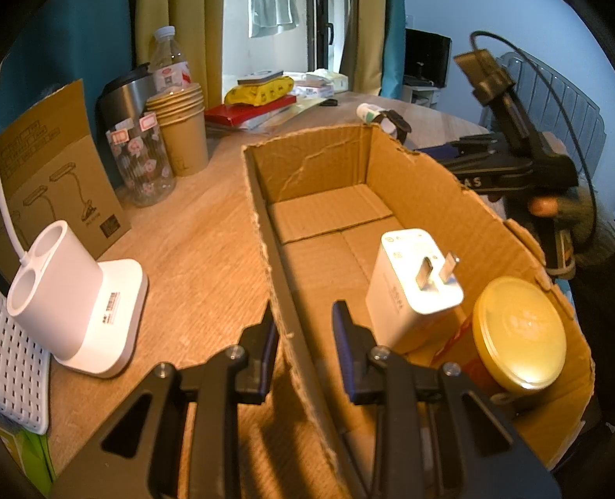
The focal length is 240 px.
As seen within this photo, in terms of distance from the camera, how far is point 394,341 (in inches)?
4.29

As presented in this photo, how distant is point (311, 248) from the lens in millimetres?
184

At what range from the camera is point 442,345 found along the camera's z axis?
5.00 inches

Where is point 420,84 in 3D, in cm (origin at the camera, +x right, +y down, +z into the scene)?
(67.1, -97.5, 104.6)

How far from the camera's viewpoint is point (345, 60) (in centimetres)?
89.5

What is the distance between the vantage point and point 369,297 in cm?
13.9

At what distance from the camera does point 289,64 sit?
1761mm

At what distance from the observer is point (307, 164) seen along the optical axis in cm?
20.6

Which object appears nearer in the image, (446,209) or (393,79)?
(446,209)

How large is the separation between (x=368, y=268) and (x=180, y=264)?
0.150m

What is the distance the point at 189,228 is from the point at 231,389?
0.602ft

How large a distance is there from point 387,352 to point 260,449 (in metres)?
0.088

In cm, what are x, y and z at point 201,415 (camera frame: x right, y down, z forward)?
(-2.9, 4.6, 4.9)

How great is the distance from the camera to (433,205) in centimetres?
15.1

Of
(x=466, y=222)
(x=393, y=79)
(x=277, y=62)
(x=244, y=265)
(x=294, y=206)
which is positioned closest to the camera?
(x=466, y=222)

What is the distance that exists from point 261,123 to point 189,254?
31.1 cm

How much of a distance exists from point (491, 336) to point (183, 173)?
34.3 cm

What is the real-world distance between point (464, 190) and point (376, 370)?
118mm

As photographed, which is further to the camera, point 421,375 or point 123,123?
point 123,123

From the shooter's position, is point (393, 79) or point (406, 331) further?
point (393, 79)

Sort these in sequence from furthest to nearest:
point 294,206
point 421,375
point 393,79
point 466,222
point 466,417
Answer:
point 393,79, point 294,206, point 466,222, point 421,375, point 466,417

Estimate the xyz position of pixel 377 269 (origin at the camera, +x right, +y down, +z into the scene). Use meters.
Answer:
(0.036, 0.010, 0.119)

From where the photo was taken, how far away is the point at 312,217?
206 millimetres
